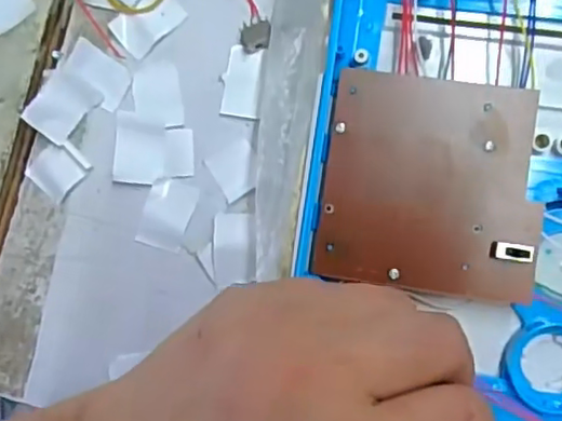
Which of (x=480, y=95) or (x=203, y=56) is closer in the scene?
(x=480, y=95)

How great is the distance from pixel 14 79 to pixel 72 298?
94 millimetres

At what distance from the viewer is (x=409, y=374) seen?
182 mm

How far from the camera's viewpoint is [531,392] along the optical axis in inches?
9.13

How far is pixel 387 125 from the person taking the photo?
0.766ft

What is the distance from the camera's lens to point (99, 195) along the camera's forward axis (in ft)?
0.923

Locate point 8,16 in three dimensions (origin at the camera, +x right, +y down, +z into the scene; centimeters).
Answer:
(-11.1, -7.9, 27.2)

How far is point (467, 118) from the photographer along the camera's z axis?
230 mm

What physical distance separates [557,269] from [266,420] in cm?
12.3

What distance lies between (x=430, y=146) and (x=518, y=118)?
0.030m

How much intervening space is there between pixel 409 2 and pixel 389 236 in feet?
0.263

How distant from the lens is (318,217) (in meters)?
0.233

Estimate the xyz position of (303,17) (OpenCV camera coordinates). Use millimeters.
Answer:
(8, -71, 244)

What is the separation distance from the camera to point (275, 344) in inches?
7.10

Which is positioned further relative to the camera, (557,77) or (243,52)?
(243,52)

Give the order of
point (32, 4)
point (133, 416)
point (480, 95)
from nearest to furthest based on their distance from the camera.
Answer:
point (133, 416) < point (480, 95) < point (32, 4)

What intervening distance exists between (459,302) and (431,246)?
27 millimetres

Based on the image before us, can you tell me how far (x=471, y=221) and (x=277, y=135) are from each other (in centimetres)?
7.6

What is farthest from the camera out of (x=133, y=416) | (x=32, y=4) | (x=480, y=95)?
(x=32, y=4)

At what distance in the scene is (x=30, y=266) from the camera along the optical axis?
284 mm

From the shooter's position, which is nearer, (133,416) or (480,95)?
(133,416)

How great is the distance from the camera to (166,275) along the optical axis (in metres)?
0.279

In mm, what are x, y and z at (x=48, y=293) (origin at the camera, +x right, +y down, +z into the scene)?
(-99, 35, 285)
